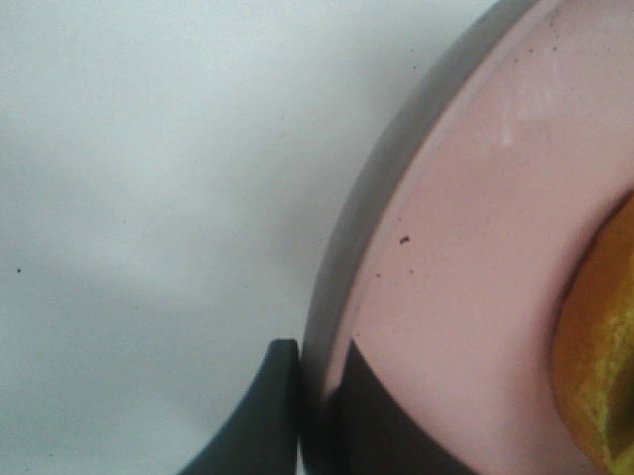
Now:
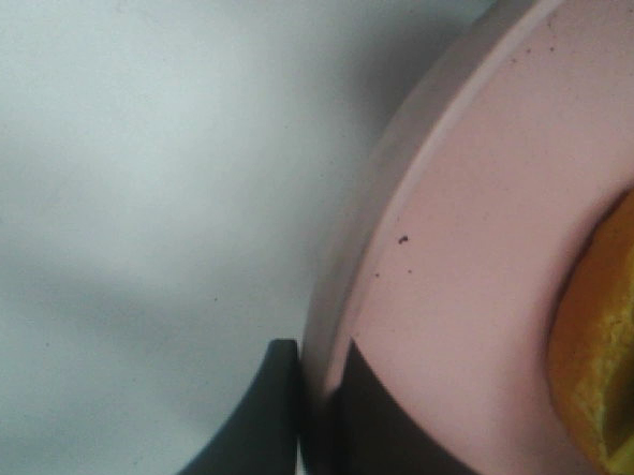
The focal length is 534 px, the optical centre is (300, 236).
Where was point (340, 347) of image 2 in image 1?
moved
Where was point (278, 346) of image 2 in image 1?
on the gripper
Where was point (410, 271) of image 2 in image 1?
moved
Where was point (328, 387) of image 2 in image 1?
on the gripper
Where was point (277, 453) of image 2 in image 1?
on the gripper
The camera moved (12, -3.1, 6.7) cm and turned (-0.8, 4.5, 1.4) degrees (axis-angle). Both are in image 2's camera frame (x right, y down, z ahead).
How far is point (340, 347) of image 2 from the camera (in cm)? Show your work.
Same point in image 1: it moved, so can't triangulate
Estimated depth ≈ 9.1 cm
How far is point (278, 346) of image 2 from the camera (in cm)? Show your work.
Same point in image 1: it moves with the camera, so can't triangulate
Estimated depth ≈ 11.0 cm
